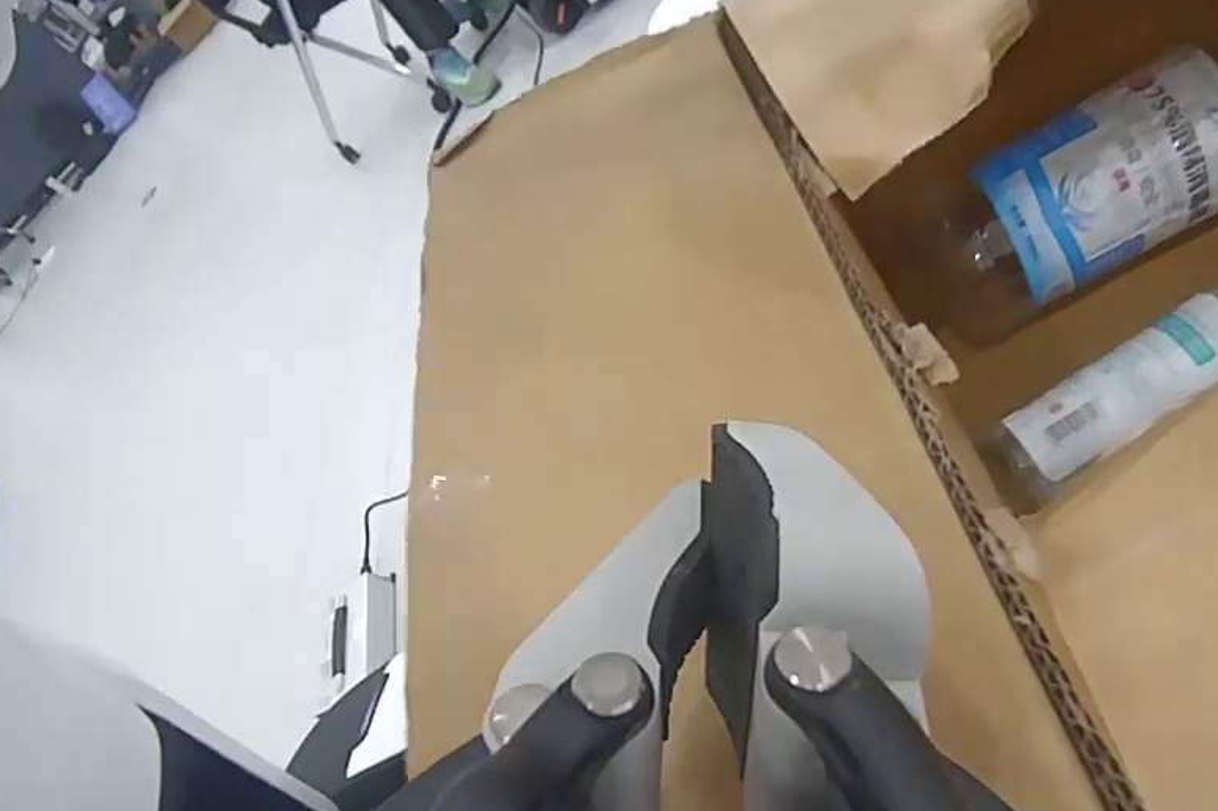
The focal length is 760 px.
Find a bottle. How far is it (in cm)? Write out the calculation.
Location: (1171, 147)
Edges: (1113, 87), (1191, 226)
Span in the image = √((1191 − 1113)² + (226 − 87)²) = 159 px
Physical span ≈ 5.8 cm
Distance = focal length × physical span / span in the image = 760 × 5.8 / 159 = 27.7 cm
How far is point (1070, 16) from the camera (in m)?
0.257
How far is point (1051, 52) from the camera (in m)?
0.264
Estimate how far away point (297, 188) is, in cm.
256.2
